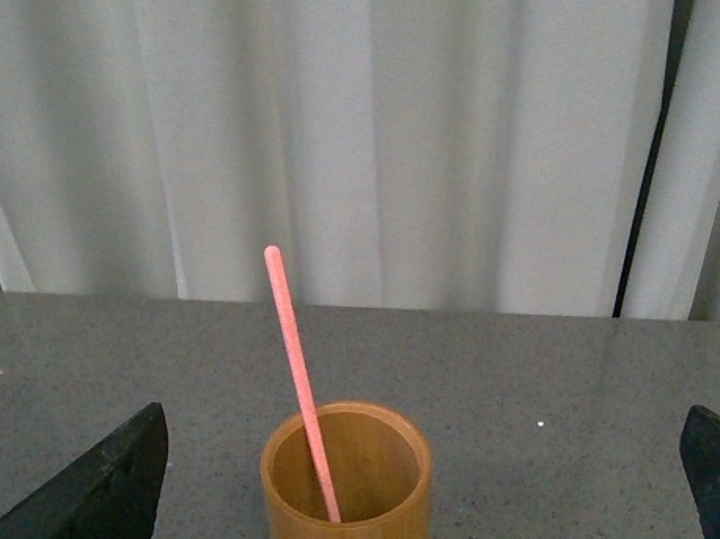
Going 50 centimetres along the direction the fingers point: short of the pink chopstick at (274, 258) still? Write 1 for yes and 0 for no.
0
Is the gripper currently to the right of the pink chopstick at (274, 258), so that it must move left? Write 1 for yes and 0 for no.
1
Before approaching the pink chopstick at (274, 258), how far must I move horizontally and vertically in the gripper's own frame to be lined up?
left: 5.1 centimetres, down: 7.3 centimetres
